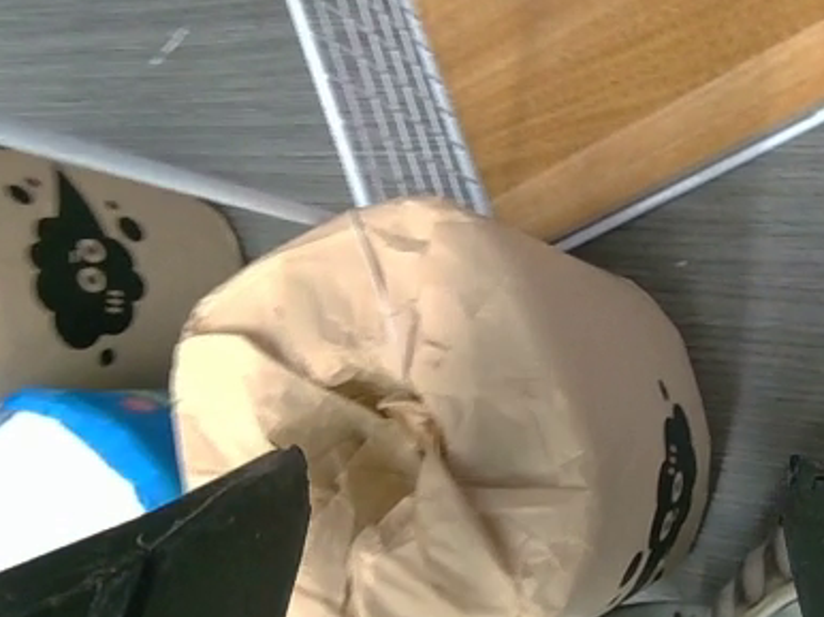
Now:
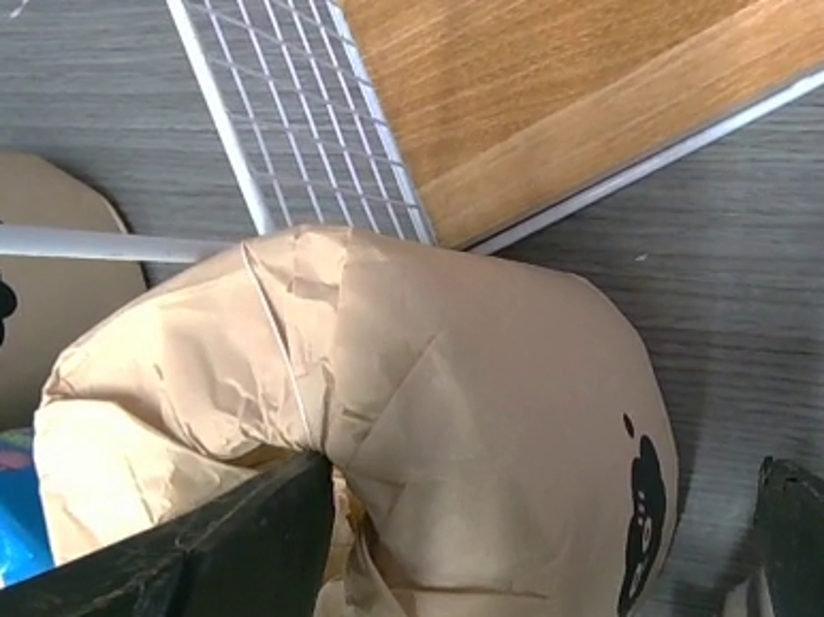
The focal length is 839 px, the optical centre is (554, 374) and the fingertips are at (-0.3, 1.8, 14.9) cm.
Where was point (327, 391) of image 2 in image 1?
[413, 327]
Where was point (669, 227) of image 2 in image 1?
[706, 236]
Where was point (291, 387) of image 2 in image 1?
[384, 322]
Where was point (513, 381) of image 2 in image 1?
[564, 325]
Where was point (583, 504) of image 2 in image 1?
[620, 432]
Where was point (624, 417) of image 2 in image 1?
[659, 382]
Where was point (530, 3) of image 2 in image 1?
[591, 46]
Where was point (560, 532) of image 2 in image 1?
[600, 439]
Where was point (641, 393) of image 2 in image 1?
[677, 376]
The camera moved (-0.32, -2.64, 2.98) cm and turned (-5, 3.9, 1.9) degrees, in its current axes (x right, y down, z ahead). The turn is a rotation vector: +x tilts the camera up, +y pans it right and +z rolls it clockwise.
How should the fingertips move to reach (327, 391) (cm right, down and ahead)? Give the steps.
Same point in image 1: (413, 327)
Lens distortion: small
Without the rotation = (413, 327) rotated by (5, -3.9, -1.9) degrees = (349, 258)
Shift in y = 258 - 391 = -133 px
Pixels from centre = 258 - 374 = -116 px
Depth = (focal length × move down - pixels from centre × move ahead) / shift = (839 × (-2.64) - (-116) × 2.98) / (-133) = (-2214.96 - (-345.68)) / (-133) = -1869.28 / (-133) = 14.1 cm
Right of the camera = (x - centre x) × depth / focal length = (327 - 554) × 14.1 / 839 = -3.8 cm
Down from the camera = (y - centre y) × depth / focal length = (391 - 374) × 14.1 / 839 = 0.3 cm
Offset = (right, down, depth) - fingertips = (-3.8, 0.3, 14.1) - (-0.3, 1.8, 14.9) = (-3.5, -1.5, -0.8) cm
If I closed now, would that point be between the fingertips? maybe
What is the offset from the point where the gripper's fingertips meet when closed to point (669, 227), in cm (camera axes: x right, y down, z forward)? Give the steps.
Same point in image 1: (706, 236)
Lens distortion: small
Without the rotation = (706, 236) rotated by (5, -3.9, -1.9) degrees = (644, 157)
Shift in y = 157 - 227 = -70 px
Pixels from centre = 157 - 374 = -217 px
Depth = (focal length × move down - pixels from centre × move ahead) / shift = (839 × (-2.64) - (-217) × 2.98) / (-70) = (-2214.96 - (-646.66)) / (-70) = -1568.3 / (-70) = 22.4 cm
Right of the camera = (x - centre x) × depth / focal length = (669 - 554) × 22.4 / 839 = 3.1 cm
Down from the camera = (y - centre y) × depth / focal length = (227 - 374) × 22.4 / 839 = -3.9 cm
Offset = (right, down, depth) - fingertips = (3.1, -3.9, 22.4) - (-0.3, 1.8, 14.9) = (3.4, -5.7, 7.5) cm
If I closed now, would that point be between the fingertips? no
